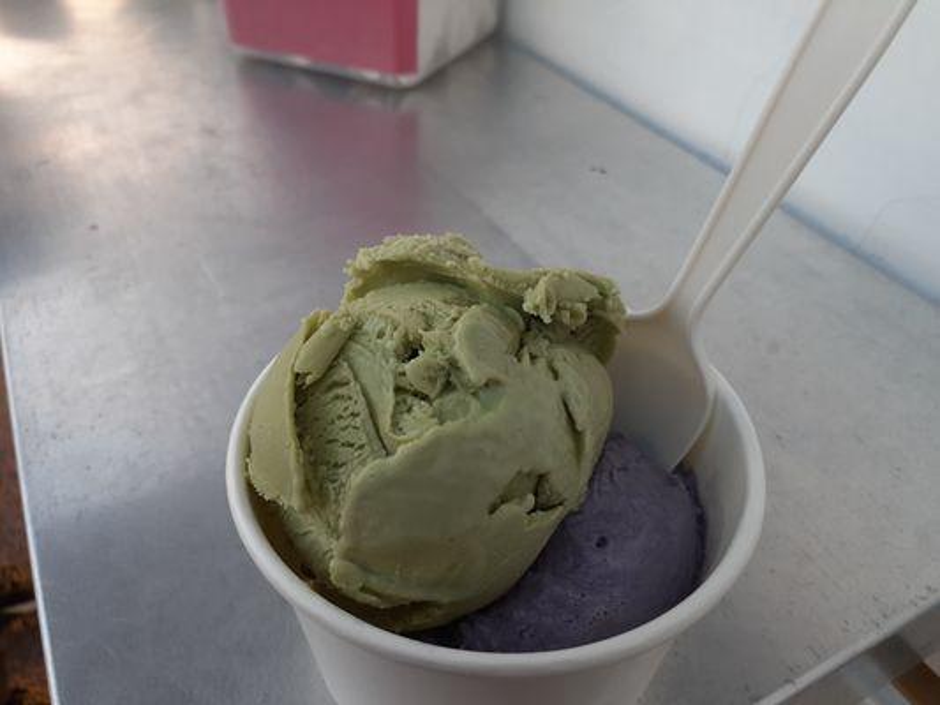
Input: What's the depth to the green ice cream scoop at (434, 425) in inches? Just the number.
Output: 8
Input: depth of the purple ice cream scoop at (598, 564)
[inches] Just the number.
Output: 9
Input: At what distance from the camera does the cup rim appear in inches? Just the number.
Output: 8
